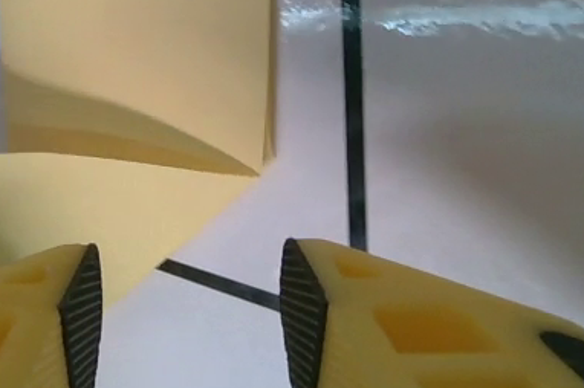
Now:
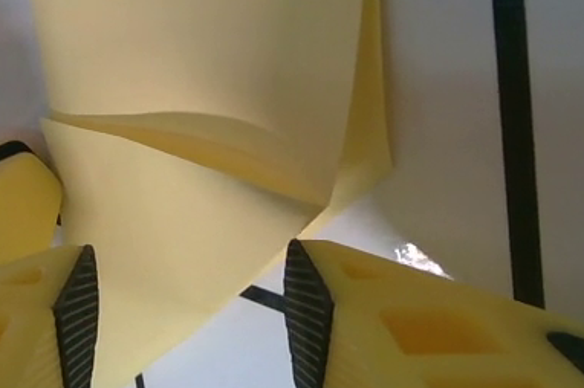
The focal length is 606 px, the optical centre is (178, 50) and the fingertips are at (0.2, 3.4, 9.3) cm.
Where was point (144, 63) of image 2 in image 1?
[95, 78]
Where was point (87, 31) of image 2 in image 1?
[48, 49]
